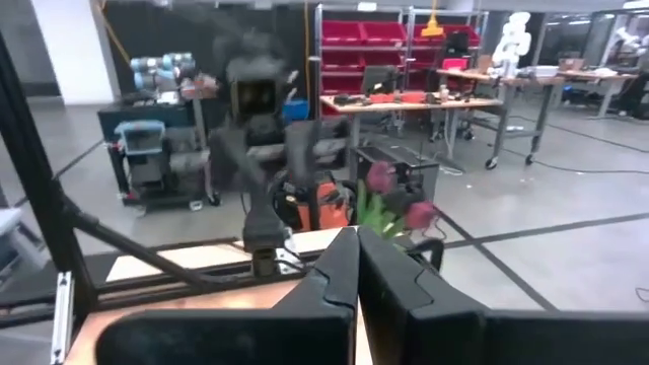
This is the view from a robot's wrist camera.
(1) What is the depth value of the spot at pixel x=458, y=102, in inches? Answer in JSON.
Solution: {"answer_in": 130.0}
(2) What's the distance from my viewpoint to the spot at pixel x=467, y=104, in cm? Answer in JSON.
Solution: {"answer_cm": 327.9}
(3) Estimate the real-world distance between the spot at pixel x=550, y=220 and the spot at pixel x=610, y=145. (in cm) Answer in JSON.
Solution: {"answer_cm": 288.7}
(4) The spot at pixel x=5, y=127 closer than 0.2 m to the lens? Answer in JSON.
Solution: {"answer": false}
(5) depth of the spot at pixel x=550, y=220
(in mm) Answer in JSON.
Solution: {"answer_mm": 2697}
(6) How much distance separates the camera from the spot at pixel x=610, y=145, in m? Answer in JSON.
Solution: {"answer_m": 4.498}
